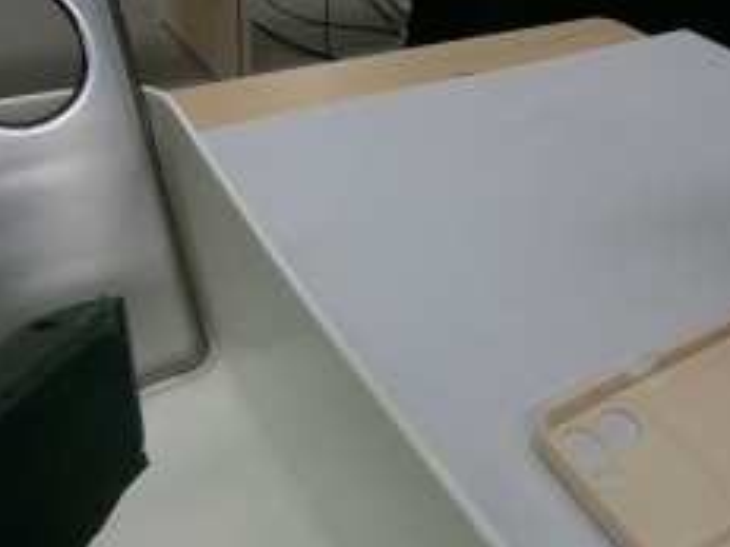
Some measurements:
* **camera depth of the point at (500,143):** 0.450 m
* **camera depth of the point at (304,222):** 0.368 m
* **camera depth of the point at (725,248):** 0.381 m
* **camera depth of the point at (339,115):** 0.461 m
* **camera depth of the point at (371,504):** 0.188 m
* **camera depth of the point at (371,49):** 2.023 m
